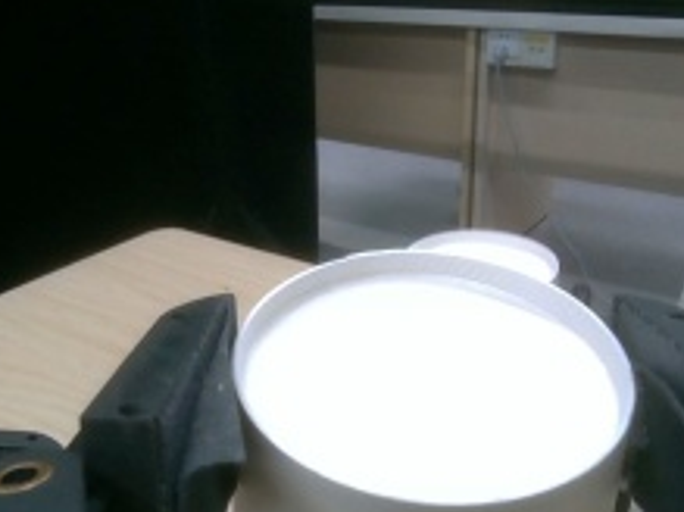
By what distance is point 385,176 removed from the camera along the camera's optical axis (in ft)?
9.055

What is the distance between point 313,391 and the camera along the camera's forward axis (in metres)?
0.084

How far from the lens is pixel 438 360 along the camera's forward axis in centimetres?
9.0

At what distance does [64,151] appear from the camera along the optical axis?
122.4cm

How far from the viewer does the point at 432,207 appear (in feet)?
7.987

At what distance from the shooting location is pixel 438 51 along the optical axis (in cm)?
183.0

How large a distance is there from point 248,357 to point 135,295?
0.470m

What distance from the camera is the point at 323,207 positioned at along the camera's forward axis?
247.8 centimetres

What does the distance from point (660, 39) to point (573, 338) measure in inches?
62.44

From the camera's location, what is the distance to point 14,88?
1.128 metres

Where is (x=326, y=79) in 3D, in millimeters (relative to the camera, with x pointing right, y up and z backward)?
(-46, 534, -2104)

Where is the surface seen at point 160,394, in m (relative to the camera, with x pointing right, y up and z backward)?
(-0.019, -0.015, -0.071)

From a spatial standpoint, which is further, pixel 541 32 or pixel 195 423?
pixel 541 32

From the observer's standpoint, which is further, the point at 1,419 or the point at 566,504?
the point at 1,419

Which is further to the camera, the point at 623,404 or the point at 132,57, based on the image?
the point at 132,57

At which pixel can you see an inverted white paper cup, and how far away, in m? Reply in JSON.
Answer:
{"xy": [429, 391], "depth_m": 0.085}

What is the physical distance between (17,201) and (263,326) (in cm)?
121.2

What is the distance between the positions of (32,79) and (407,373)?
122.0 cm
